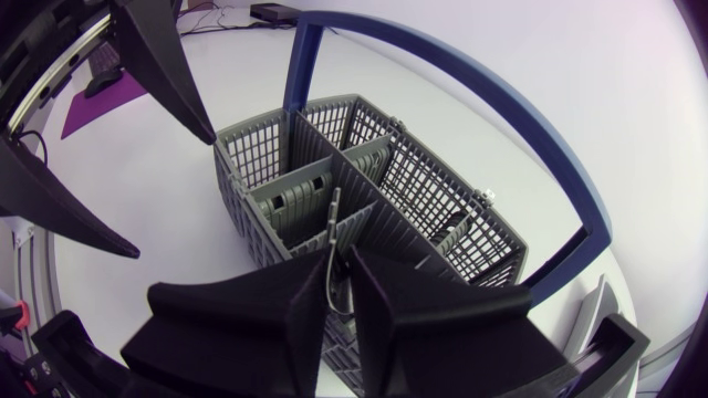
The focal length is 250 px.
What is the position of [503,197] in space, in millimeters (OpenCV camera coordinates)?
(278, 19, 374)

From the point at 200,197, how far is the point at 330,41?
0.67m

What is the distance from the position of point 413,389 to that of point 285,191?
16.0 cm

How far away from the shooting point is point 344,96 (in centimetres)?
23.4

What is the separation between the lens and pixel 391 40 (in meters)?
0.10

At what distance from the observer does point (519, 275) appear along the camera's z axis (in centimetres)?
13.4

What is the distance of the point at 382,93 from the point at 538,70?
1.280 ft

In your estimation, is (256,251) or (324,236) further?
(256,251)

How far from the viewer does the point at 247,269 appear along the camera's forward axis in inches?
8.82

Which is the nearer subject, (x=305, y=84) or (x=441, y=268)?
(x=441, y=268)

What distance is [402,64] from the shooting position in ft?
2.23

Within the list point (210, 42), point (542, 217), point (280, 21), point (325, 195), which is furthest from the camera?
point (280, 21)

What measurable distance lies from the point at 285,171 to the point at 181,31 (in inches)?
35.93

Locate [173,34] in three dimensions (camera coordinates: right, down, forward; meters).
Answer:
(-0.069, -0.062, 0.071)

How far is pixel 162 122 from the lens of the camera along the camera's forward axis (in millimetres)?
336

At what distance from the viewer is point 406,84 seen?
0.58m

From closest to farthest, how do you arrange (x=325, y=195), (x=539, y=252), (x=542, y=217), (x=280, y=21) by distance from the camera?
(x=325, y=195) < (x=539, y=252) < (x=542, y=217) < (x=280, y=21)

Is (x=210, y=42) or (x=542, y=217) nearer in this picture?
(x=542, y=217)

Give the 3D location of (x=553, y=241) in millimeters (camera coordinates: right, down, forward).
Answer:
(380, 100, 330)

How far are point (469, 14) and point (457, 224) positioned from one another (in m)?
0.58

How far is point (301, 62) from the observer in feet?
0.54

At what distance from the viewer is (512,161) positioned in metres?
0.46

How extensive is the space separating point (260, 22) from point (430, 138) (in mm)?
772
